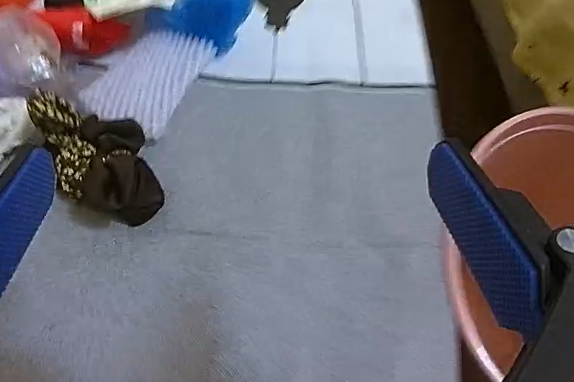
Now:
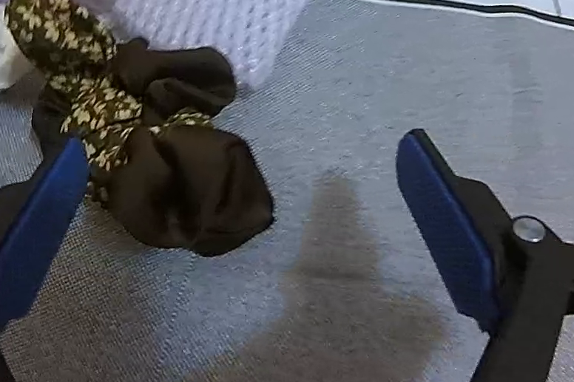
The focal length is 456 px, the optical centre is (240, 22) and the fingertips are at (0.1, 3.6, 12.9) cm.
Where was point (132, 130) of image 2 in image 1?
[91, 160]
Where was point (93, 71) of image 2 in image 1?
[69, 132]
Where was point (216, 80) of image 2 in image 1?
[134, 134]
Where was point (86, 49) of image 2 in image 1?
[66, 121]
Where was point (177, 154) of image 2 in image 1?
[113, 166]
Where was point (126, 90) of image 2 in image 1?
[87, 141]
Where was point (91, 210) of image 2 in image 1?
[71, 201]
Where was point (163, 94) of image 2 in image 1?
[106, 142]
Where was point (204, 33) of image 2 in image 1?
[128, 110]
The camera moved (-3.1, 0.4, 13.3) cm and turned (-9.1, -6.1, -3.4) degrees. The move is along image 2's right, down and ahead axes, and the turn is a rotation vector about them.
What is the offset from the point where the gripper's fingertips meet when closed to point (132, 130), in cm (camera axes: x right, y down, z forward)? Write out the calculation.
Same point in image 1: (91, 160)
Lens distortion: too large to triangulate
Depth ≈ 11.5 cm
Right of the camera ≈ -2.9 cm
Down from the camera ≈ 2.8 cm
Offset = (right, down, depth) - fingertips = (-2.9, 2.8, 11.5) - (0.1, 3.6, 12.9) = (-3.0, -0.8, -1.4) cm
If I closed now, would that point be between the fingertips? maybe
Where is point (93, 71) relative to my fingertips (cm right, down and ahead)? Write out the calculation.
Same point in image 1: (69, 132)
Lens distortion: too large to triangulate
Depth ≈ 13.3 cm
Right of the camera ≈ -4.5 cm
Down from the camera ≈ 1.5 cm
Offset = (right, down, depth) - fingertips = (-4.5, 1.5, 13.3) - (0.1, 3.6, 12.9) = (-4.6, -2.1, 0.4) cm
If I closed now, would that point be between the fingertips? no
